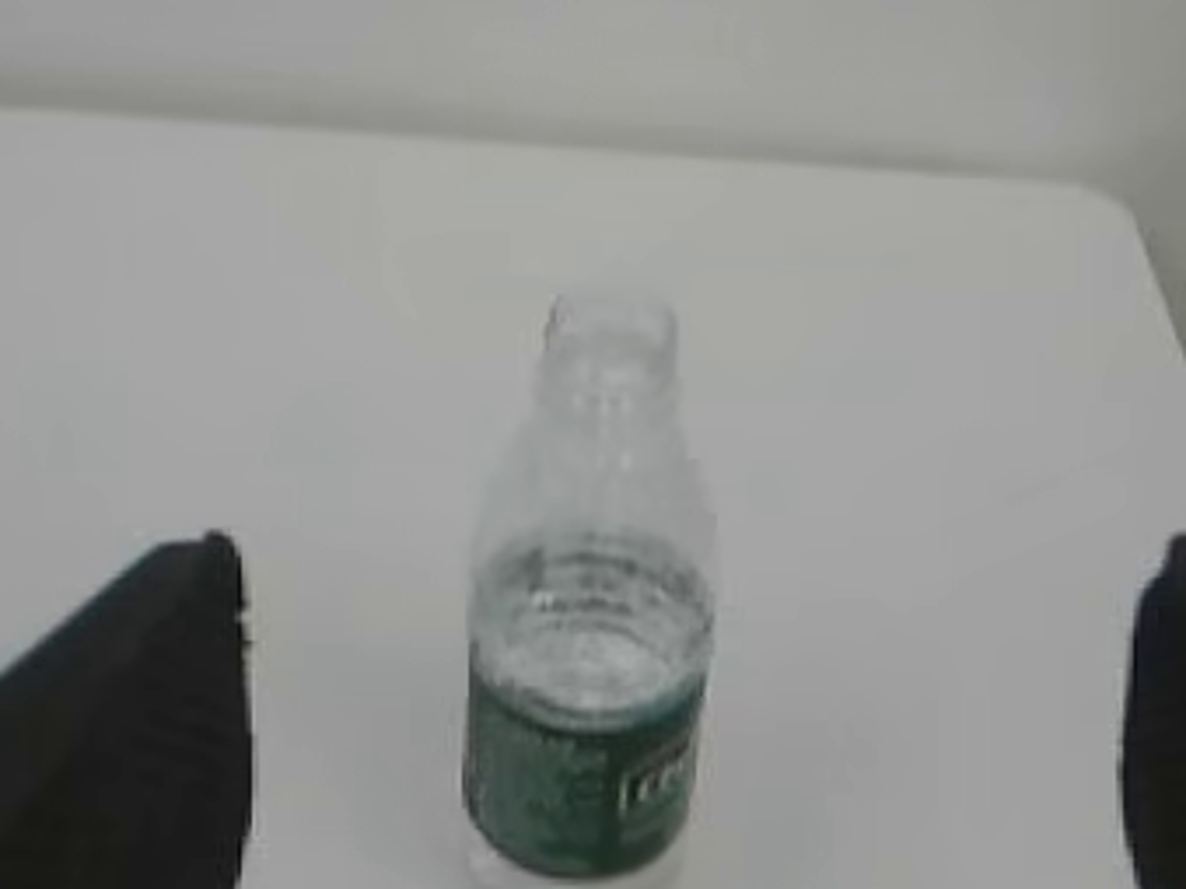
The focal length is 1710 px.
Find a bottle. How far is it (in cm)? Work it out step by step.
Pixel: (593, 624)
Edge pixels: (467, 602), (715, 609)
Span in pixels = √((715 − 467)² + (609 − 602)²) = 248 px
Real span ≈ 5.9 cm
Depth = focal length × real span / span in pixels = 1710 × 5.9 / 248 = 40.7 cm
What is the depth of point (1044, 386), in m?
0.652
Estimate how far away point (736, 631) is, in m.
0.538
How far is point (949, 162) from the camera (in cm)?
77.3
